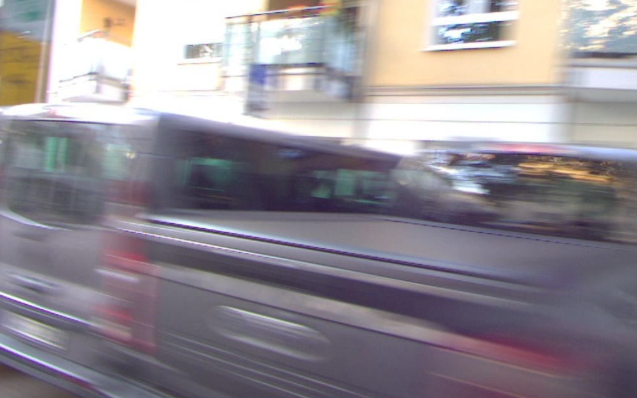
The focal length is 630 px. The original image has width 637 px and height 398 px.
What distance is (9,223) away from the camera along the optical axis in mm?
4502

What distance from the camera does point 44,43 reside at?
19.7 ft

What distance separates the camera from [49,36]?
238 inches

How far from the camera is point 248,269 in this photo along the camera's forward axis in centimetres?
219

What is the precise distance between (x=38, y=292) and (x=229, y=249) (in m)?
2.38

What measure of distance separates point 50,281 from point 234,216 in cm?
166

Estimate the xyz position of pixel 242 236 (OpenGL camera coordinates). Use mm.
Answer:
(-266, -136, -2386)

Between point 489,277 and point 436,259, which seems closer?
point 489,277

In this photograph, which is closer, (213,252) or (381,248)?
(381,248)

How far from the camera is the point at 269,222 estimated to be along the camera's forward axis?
3.03 m

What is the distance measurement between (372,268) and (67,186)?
2854 millimetres

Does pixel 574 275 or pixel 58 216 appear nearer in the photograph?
pixel 574 275

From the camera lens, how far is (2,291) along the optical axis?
450 cm

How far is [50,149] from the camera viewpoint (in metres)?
4.26

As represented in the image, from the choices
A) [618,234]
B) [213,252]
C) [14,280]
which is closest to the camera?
[213,252]

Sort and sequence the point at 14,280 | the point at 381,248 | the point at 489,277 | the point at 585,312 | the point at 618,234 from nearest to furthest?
the point at 489,277, the point at 585,312, the point at 381,248, the point at 618,234, the point at 14,280

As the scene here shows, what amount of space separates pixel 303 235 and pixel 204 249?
14.9 inches

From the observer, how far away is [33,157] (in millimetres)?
4348

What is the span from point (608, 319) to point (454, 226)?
1.71 metres

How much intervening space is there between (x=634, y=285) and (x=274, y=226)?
1499mm

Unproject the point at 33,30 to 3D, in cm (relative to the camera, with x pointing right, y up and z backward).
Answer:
(-233, 134, -595)

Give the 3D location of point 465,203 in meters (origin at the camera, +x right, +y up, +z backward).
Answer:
(0.88, -0.03, -3.72)

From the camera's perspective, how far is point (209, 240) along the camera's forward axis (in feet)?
7.64
